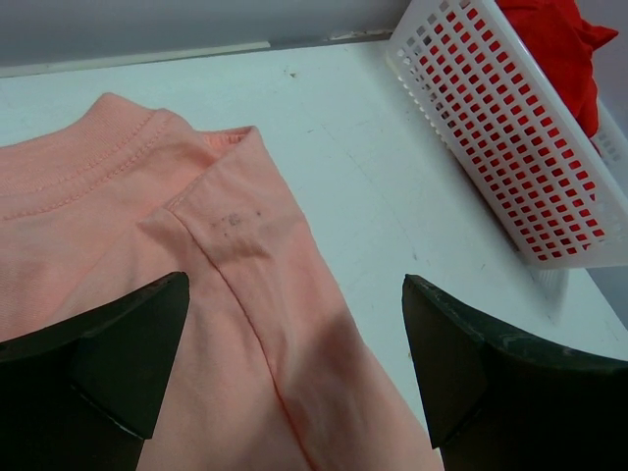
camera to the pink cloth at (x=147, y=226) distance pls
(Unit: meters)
0.158 meters
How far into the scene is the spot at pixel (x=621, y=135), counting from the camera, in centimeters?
47.2 centimeters
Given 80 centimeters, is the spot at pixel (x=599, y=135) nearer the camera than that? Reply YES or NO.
YES
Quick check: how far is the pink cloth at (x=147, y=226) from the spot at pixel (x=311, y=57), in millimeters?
206 millimeters
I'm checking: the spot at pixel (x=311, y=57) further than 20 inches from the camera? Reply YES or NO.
NO
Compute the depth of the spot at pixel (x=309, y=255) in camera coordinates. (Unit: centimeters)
20.5 centimeters
